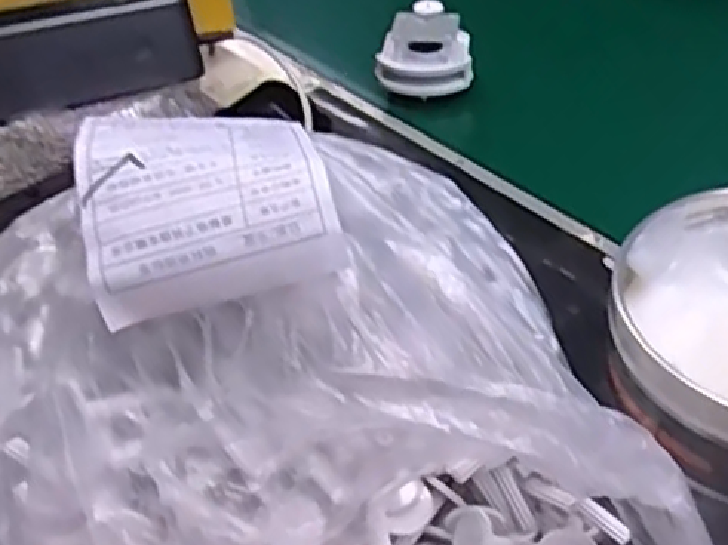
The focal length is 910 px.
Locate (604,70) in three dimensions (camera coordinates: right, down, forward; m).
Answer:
(0.267, -0.225, 0.998)

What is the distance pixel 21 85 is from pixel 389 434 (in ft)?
1.054

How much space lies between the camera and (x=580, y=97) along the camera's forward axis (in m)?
1.031

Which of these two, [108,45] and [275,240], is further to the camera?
[108,45]

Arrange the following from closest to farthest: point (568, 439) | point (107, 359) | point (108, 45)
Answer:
point (568, 439) < point (107, 359) < point (108, 45)

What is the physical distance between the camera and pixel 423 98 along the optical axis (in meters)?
0.622

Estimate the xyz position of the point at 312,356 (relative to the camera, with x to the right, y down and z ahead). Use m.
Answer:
(-0.015, 0.024, 0.269)

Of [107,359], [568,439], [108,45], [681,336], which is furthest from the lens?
[108,45]

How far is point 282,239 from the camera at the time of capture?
0.885 ft

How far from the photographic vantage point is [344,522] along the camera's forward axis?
28.1cm

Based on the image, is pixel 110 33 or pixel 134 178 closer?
pixel 134 178

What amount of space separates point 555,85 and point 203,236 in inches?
33.00

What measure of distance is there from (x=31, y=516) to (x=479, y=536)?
0.138m

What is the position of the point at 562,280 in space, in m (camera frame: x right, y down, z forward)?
(0.101, 0.004, 0.459)

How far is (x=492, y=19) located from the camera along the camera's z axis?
41.83 inches

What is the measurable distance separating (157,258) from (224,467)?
66mm

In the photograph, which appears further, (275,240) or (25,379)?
(25,379)

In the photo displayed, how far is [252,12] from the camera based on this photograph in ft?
4.284

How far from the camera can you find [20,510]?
0.939 ft

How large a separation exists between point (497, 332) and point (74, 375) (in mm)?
127

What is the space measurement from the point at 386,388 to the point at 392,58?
0.392m

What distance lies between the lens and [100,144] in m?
0.295

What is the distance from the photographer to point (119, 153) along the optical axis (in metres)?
0.292
